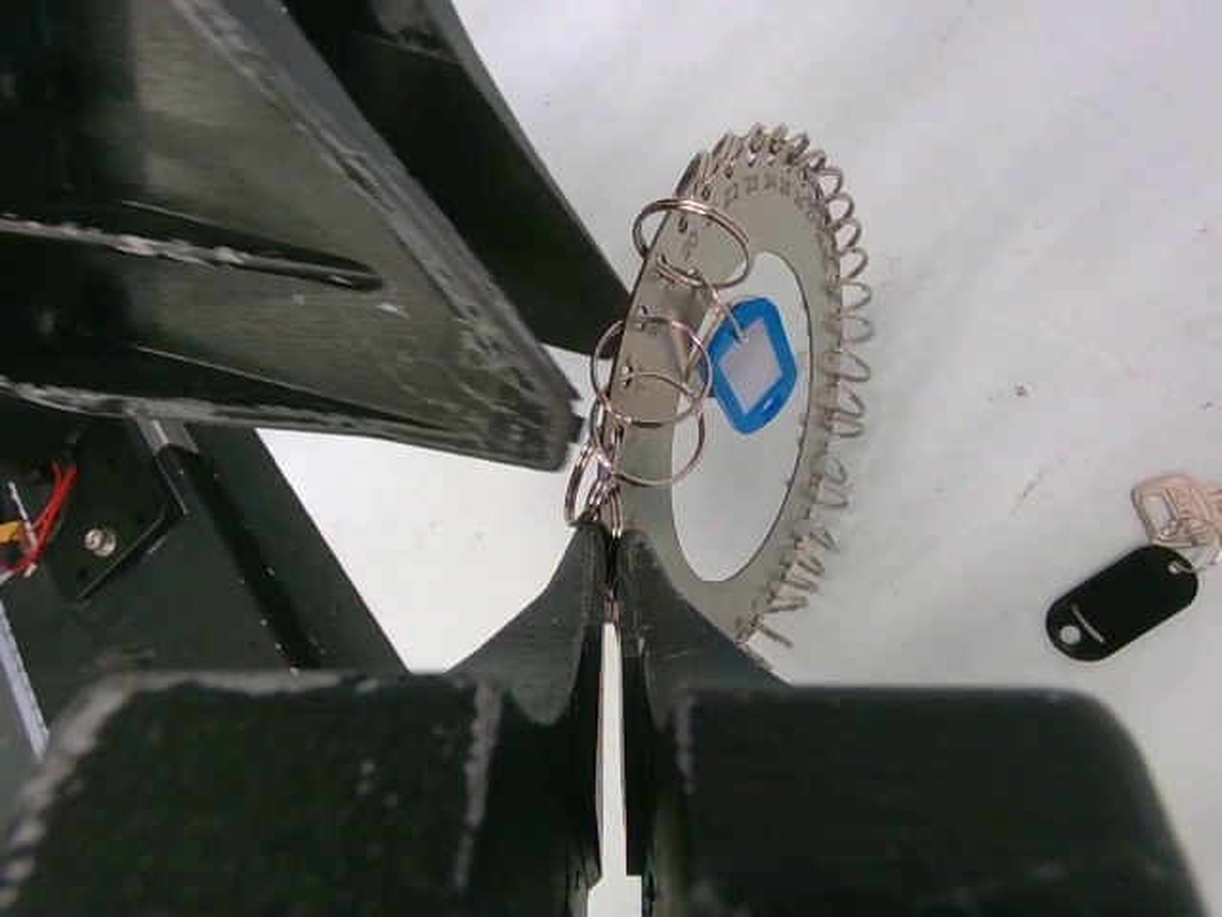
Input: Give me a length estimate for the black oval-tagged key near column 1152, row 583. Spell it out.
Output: five centimetres
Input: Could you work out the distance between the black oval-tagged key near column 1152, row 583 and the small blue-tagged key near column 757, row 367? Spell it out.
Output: sixteen centimetres
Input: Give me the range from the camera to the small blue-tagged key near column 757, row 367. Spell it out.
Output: seventeen centimetres
